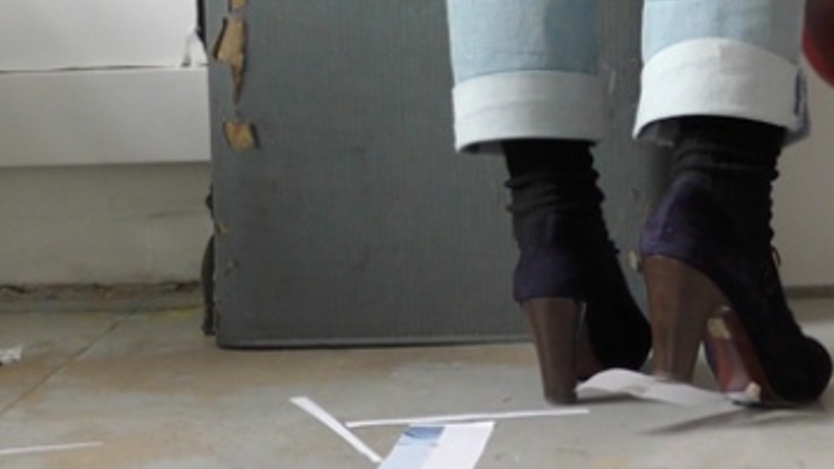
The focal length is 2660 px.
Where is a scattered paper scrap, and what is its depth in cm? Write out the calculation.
Position in the image: (467, 418)
Opposite edges: (345, 425), (589, 411)
Size in pixels = √((589 − 345)² + (425 − 411)²) = 244 px
Real size ≈ 17.9 cm
Distance = focal length × real size ÷ size in pixels = 2660 × 17.9 ÷ 244 = 195.1 cm
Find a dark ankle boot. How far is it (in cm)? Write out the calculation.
Position in the image: (727, 273)
Opposite edges: (699, 120), (750, 402)
Size in pixels = √((750 − 699)² + (402 − 120)²) = 287 px
Real size ≈ 19.8 cm
Distance = focal length × real size ÷ size in pixels = 2660 × 19.8 ÷ 287 = 183.5 cm
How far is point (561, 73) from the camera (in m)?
1.88
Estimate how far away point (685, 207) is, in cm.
183.1
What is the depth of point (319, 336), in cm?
234.5
